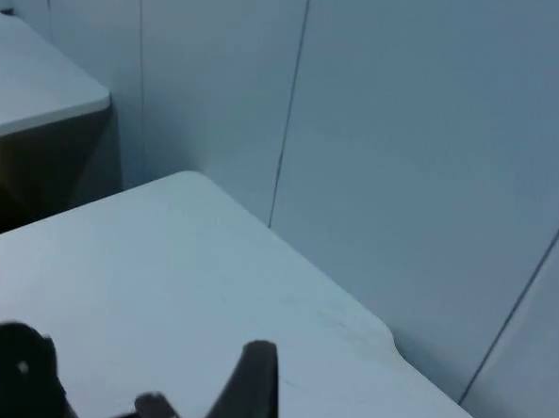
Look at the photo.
For the spot at (217, 62) versus the partition wall at (394, 125), the deeper object is the spot at (217, 62).
The spot at (430, 228) lies at roughly 733mm from the camera.
Measured from the camera, the spot at (483, 271) is 699mm away.
Seen from the camera, of the spot at (519, 212) and the spot at (79, 169) the further one is the spot at (79, 169).
From where the picture was taken, the spot at (123, 109) is about 1265mm away.
The spot at (246, 371) has a depth from the camera of 98mm.
